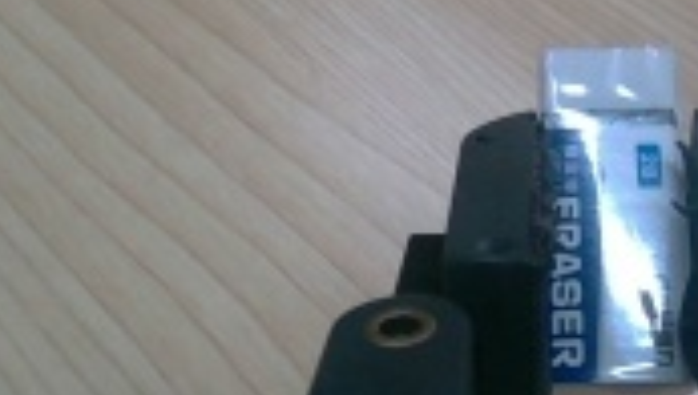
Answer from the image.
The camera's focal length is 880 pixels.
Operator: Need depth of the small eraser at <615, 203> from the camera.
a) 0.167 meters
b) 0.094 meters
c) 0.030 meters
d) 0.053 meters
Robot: b
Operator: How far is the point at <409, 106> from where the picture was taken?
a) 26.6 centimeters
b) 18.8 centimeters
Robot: b
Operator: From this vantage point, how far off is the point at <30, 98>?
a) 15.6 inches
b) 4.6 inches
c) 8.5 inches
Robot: c
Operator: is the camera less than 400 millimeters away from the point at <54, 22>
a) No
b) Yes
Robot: b
